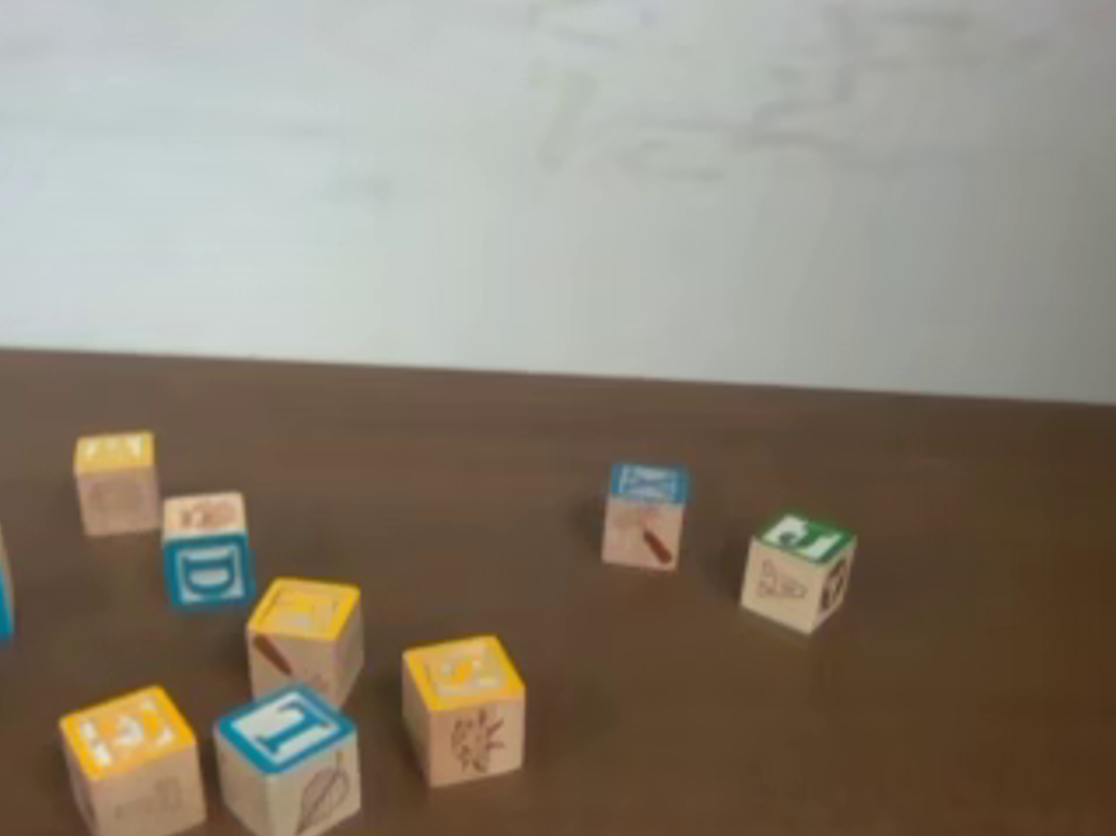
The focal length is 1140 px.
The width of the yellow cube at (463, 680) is 1.4 in.
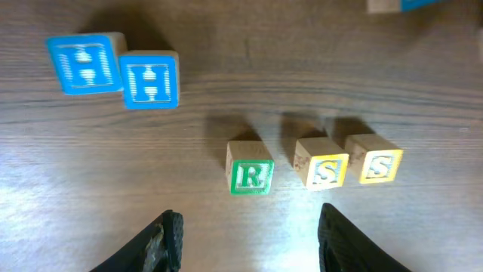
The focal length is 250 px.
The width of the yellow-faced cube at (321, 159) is 1.7 in.
